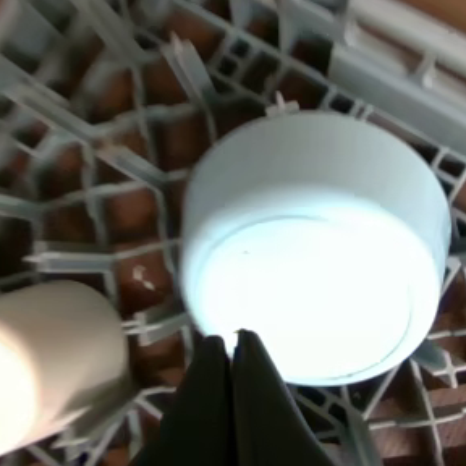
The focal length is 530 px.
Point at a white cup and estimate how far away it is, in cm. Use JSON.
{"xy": [316, 220], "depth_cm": 18.5}
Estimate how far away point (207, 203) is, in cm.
20.5
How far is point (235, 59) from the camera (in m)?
0.304
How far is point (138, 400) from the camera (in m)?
0.278
